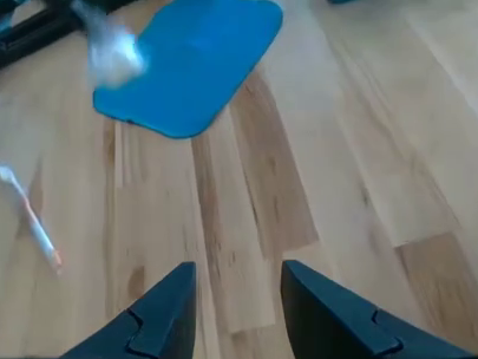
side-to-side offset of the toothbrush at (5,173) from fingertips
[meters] Left: 0.259 m
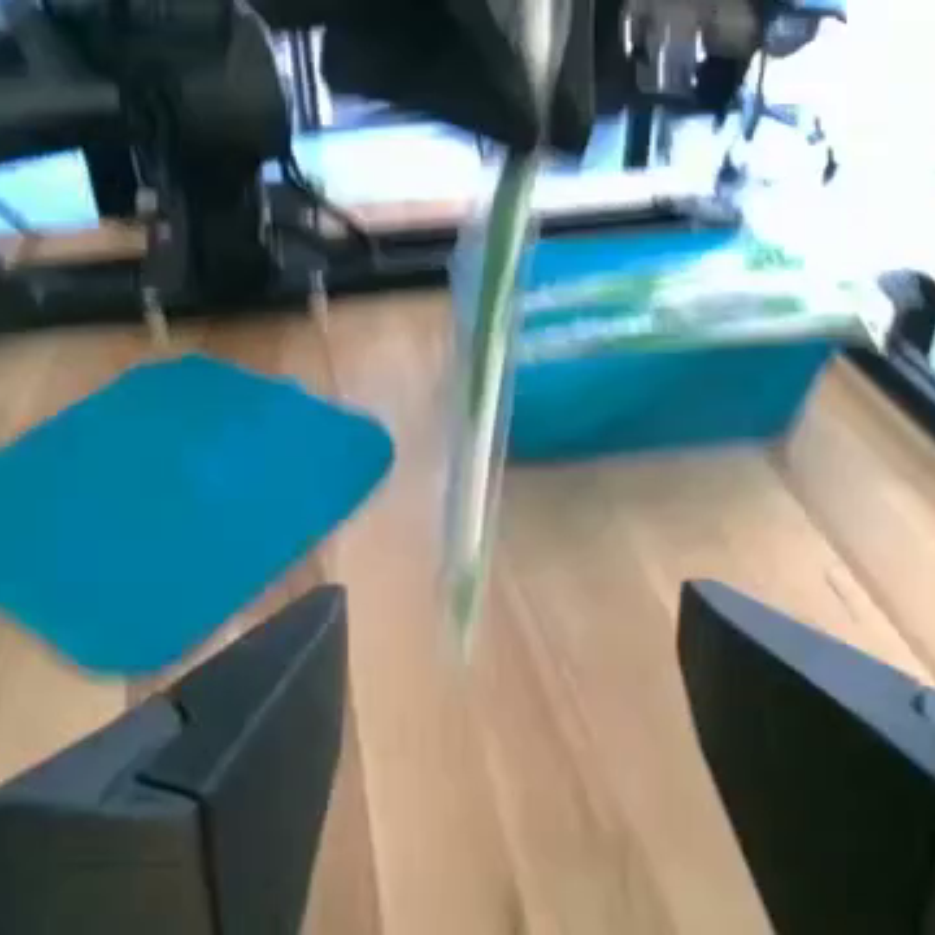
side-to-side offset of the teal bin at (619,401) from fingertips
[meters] Right: 0.072 m
